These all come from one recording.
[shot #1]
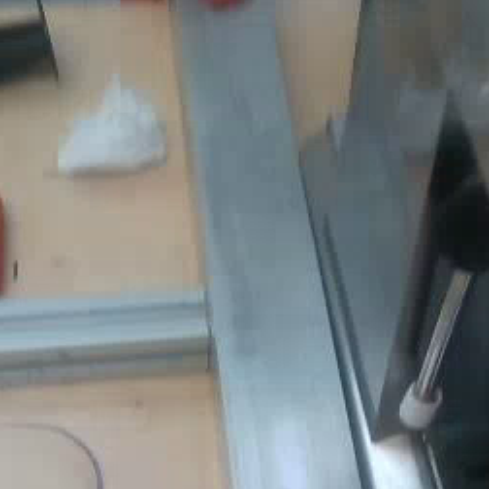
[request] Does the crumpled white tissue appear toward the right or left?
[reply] Left.
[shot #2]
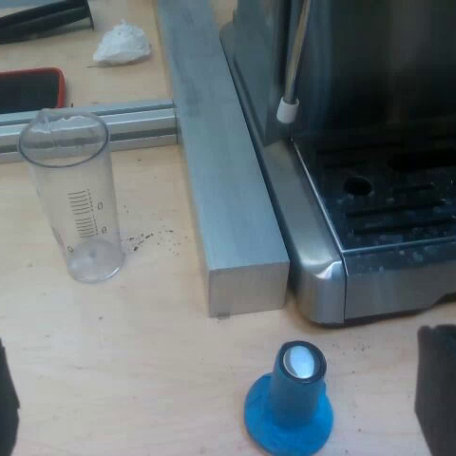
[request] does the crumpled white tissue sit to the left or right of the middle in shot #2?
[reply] Left.
